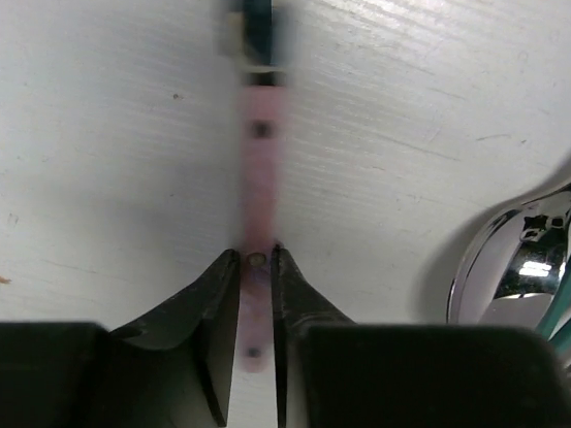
> What depth does the camera see the spoon bowl at x=515, y=270 at?
A: 241 millimeters B: 133 millimeters
B
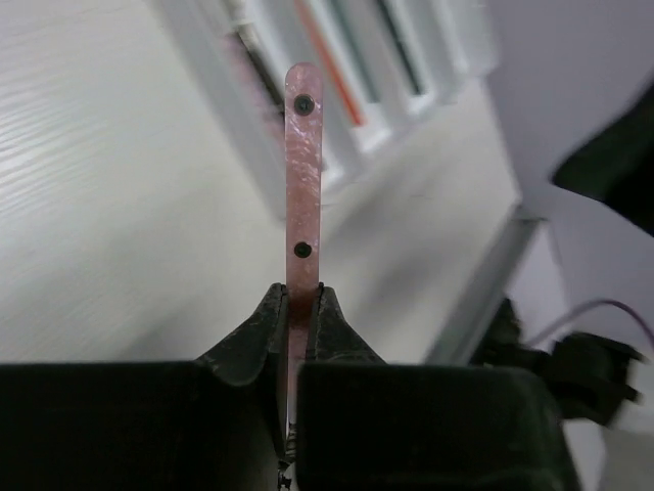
> What depth does the camera see point x=365, y=261 at?
A: 1590 millimeters B: 187 millimeters C: 779 millimeters D: 382 millimeters
D
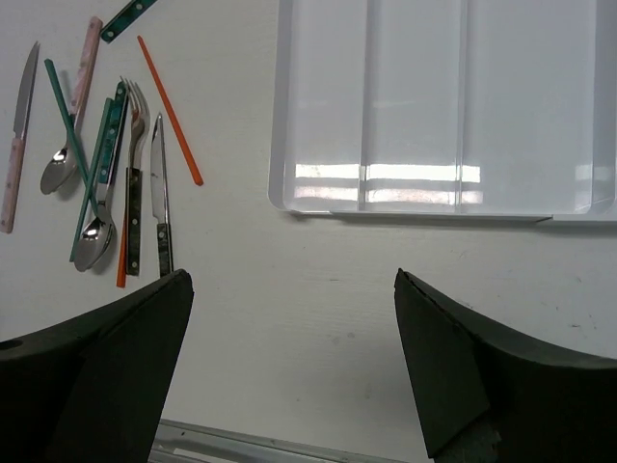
> What depth does the camera see the tray at x=415, y=87 at?
A: 335 millimeters B: 176 millimeters
A
